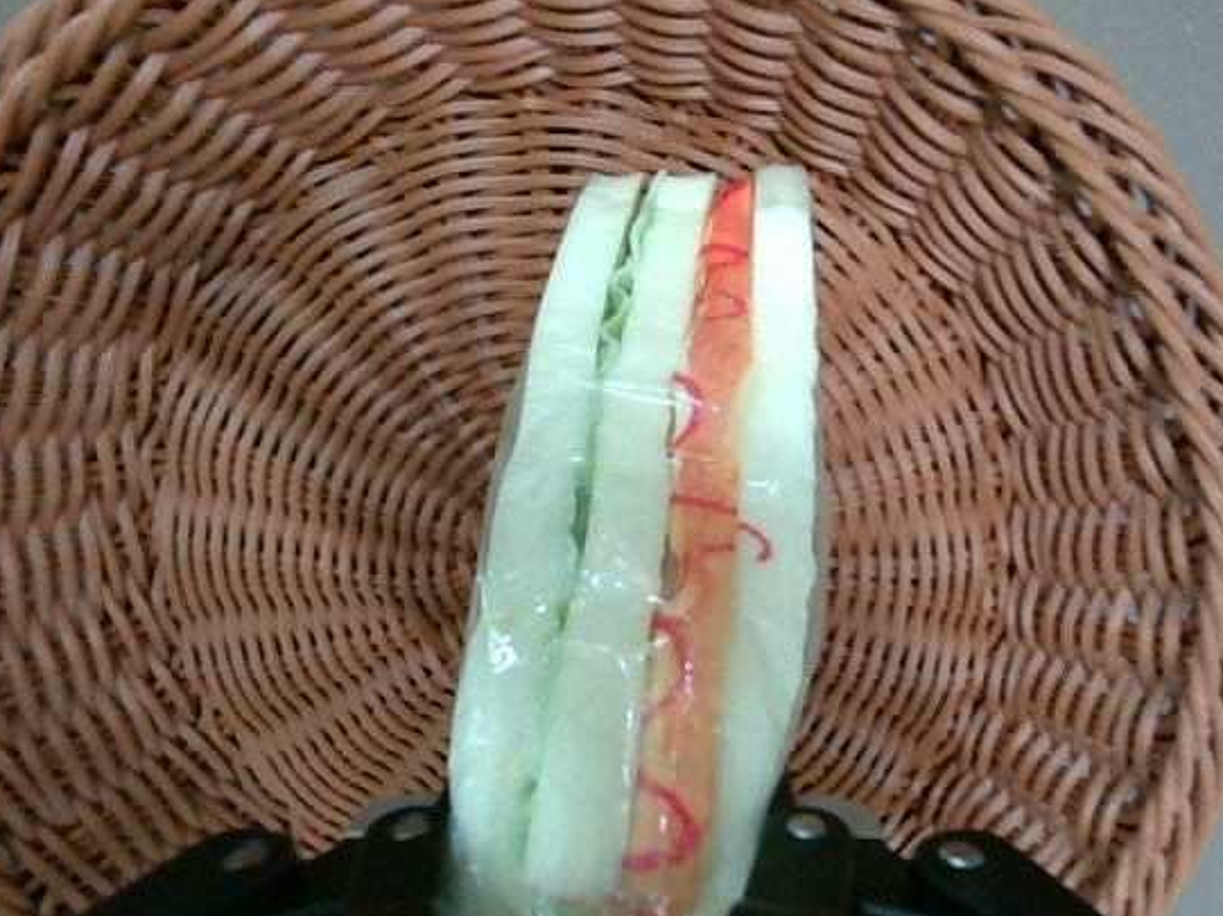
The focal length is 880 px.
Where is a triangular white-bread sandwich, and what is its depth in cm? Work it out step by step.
Location: (645, 625)
Edges: (482, 558), (814, 611)
Size in pixels = √((814 − 482)² + (611 − 558)²) = 336 px
Physical size ≈ 5.1 cm
Distance from the camera = focal length × physical size ÷ size in pixels = 880 × 5.1 ÷ 336 = 13.4 cm
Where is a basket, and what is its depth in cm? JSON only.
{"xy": [283, 154], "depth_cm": 20.0}
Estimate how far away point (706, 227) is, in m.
0.17
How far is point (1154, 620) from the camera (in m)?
0.18
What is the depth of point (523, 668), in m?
0.13
